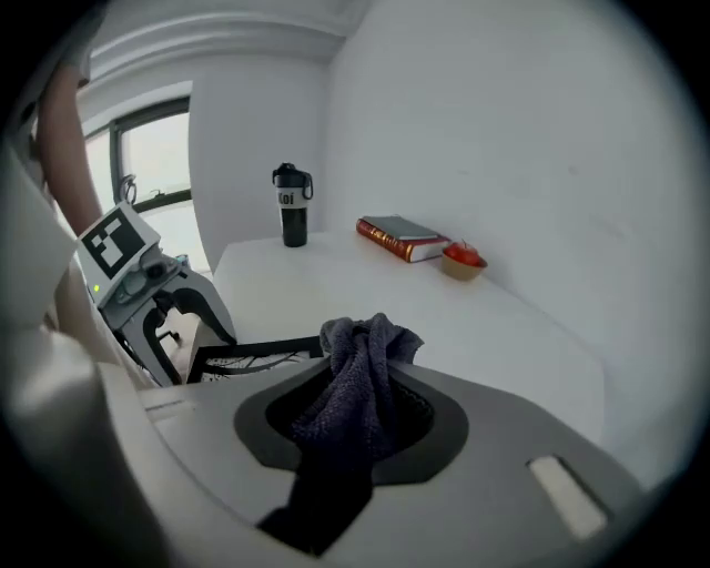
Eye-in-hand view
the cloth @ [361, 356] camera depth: 88 mm
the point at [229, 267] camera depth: 342 mm
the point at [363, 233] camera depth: 565 mm
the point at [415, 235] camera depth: 429 mm
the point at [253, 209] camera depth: 1188 mm
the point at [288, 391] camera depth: 62 mm
